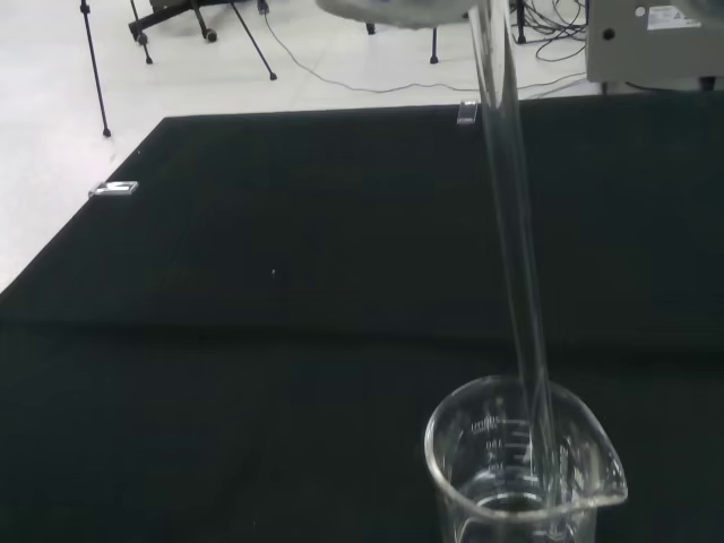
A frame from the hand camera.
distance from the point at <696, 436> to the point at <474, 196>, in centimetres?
26.6 centimetres
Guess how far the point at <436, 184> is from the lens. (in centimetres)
59.2 centimetres
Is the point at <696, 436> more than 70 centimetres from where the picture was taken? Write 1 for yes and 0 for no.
0
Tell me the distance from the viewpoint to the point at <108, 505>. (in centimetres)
38.6 centimetres
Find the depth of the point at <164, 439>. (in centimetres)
41.7 centimetres
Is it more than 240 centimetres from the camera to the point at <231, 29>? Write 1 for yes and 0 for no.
1
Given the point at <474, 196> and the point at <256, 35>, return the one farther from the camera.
the point at <256, 35>
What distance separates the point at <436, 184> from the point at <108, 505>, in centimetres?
35.4 centimetres
